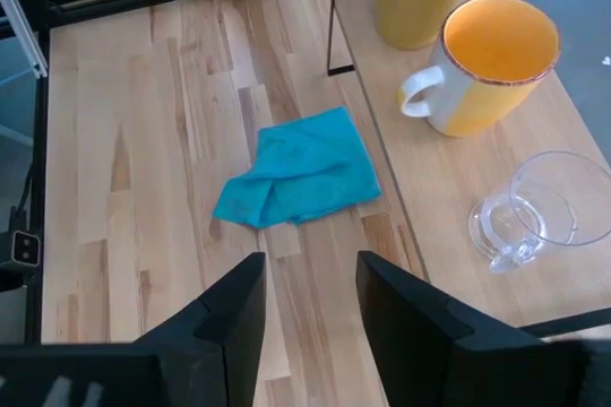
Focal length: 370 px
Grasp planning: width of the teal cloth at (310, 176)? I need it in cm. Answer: Maybe 14.5 cm.
